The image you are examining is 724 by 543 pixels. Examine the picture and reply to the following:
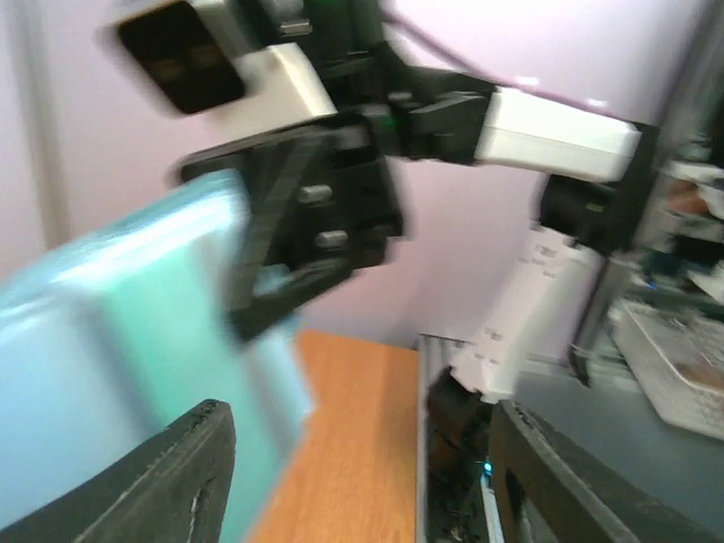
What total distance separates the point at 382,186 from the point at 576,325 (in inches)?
28.55

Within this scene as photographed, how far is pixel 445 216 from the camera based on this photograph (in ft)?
2.44

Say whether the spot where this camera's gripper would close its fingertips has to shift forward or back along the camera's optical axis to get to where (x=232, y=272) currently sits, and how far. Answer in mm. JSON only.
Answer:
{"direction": "forward", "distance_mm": 42}

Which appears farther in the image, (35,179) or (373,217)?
(35,179)

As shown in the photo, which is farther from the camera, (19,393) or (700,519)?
(700,519)

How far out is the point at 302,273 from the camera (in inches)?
6.94

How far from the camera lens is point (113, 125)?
0.74 metres

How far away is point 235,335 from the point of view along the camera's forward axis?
13.2 centimetres

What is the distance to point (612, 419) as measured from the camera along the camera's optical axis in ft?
2.29

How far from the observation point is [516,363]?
1.537 ft

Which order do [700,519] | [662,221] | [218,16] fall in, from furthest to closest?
[700,519], [662,221], [218,16]

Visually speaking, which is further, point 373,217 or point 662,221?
point 662,221

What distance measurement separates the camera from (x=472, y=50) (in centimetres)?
63.3

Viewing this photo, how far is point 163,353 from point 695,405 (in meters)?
0.81

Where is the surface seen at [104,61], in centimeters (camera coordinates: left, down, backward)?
(40.8, -33.2, -70.4)

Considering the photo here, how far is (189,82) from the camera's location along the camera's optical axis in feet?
0.54

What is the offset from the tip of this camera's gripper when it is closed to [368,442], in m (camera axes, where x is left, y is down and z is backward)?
(-0.013, 0.203, -0.504)

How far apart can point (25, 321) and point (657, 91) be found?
2.552ft

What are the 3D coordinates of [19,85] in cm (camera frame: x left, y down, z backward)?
(54.9, -29.6, -71.2)

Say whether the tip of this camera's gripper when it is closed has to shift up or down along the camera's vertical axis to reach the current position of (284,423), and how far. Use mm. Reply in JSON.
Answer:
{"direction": "down", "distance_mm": 20}

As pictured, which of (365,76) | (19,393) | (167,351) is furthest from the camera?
(365,76)

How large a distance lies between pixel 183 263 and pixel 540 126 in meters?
0.29

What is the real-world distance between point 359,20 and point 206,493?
231 mm

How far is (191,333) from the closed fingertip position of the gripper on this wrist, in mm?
53

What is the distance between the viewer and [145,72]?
0.16m

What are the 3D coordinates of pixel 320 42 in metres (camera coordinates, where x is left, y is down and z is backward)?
(0.019, -0.116, -0.226)

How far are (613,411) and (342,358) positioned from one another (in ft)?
1.49
